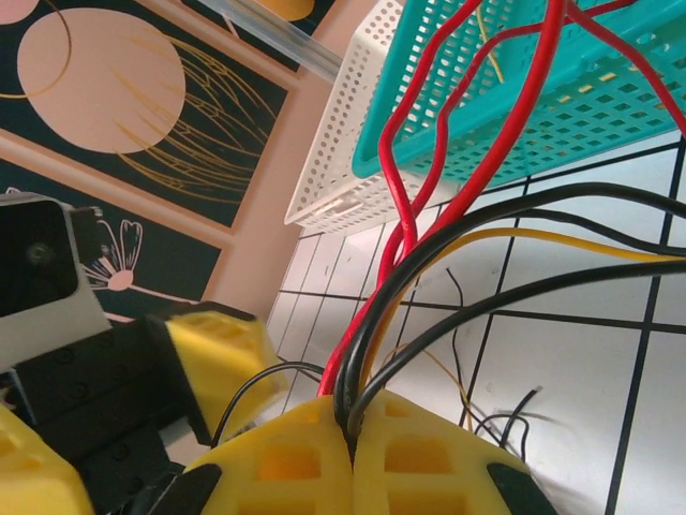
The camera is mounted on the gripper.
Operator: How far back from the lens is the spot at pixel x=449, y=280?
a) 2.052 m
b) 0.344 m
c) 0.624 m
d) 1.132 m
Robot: b
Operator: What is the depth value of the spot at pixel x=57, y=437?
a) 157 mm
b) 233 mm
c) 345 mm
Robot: a
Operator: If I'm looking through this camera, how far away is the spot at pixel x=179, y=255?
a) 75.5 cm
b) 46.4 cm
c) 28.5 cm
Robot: a
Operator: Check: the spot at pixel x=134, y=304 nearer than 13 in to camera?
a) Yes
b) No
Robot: b
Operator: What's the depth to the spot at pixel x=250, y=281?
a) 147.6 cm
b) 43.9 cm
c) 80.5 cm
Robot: c
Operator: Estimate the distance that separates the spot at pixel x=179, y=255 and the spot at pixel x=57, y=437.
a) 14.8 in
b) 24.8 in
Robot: b
